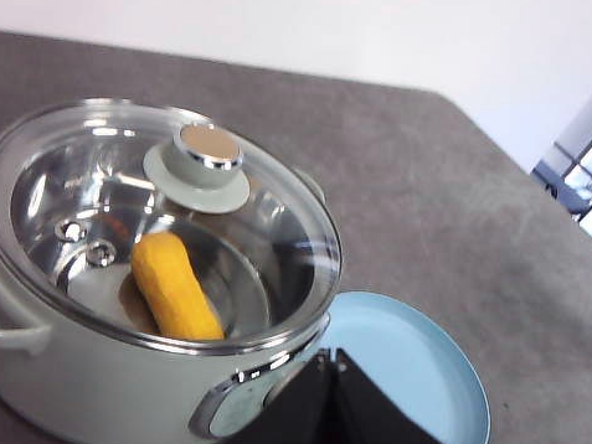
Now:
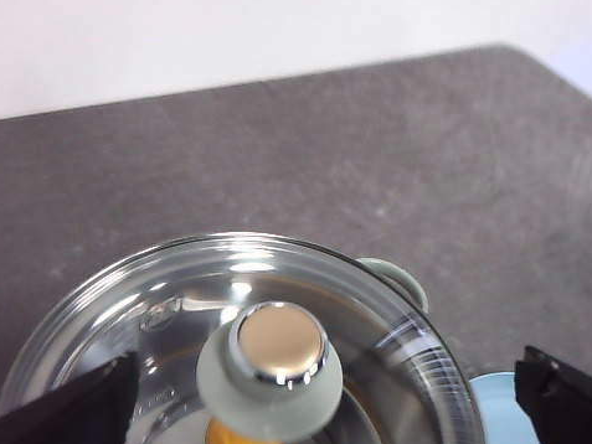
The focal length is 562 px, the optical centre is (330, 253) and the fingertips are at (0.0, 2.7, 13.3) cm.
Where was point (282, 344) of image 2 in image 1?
[211, 147]
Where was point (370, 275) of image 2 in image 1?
[284, 168]
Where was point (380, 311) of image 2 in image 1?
[284, 194]
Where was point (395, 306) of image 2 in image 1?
[298, 192]
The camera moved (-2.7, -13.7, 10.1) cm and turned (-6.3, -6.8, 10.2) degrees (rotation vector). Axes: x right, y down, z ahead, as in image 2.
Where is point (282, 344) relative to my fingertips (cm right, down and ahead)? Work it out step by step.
Same point in image 1: (211, 147)
Lens distortion: small
Corrected for the turn = (211, 147) rotated by (6.3, 6.8, -10.2) degrees = (255, 102)
Shift in y = 102 − 344 = -242 px
Pixels from centre = 102 − 253 = -151 px
Depth = (focal length × move down − pixels from centre × move ahead) / shift = (562 × (-13.7) − (-151) × 10.1) / (-242) = (-7699.4 − (-1525.1)) / (-242) = -6174.3 / (-242) = 25.5 cm
Right of the camera = (x − centre x) × depth / focal length = (282 − 330) × 25.5 / 562 = -2.2 cm
Down from the camera = (y − centre y) × depth / focal length = (344 − 253) × 25.5 / 562 = 4.1 cm
From the fingertips = (right, down, depth) − fingertips = (-2.2, 4.1, 25.5) − (0.0, 2.7, 13.3) = (-2.2, 1.4, 12.2) cm
Between the fingers? no
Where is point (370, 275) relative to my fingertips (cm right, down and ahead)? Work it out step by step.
Same point in image 1: (284, 168)
Lens distortion: small
Corrected for the turn = (284, 168) rotated by (6.3, 6.8, -10.2) degrees = (330, 108)
Shift in y = 108 − 275 = -167 px
Pixels from centre = 108 − 253 = -145 px
Depth = (focal length × move down − pixels from centre × move ahead) / shift = (562 × (-13.7) − (-145) × 10.1) / (-167) = (-7699.4 − (-1464.5)) / (-167) = -6234.9 / (-167) = 37.3 cm
Right of the camera = (x − centre x) × depth / focal length = (370 − 330) × 37.3 / 562 = 2.7 cm
Down from the camera = (y − centre y) × depth / focal length = (275 − 253) × 37.3 / 562 = 1.5 cm
From the fingertips = (right, down, depth) − fingertips = (2.7, 1.5, 37.3) − (0.0, 2.7, 13.3) = (2.7, -1.2, 24.0) cm
Between the fingers? no
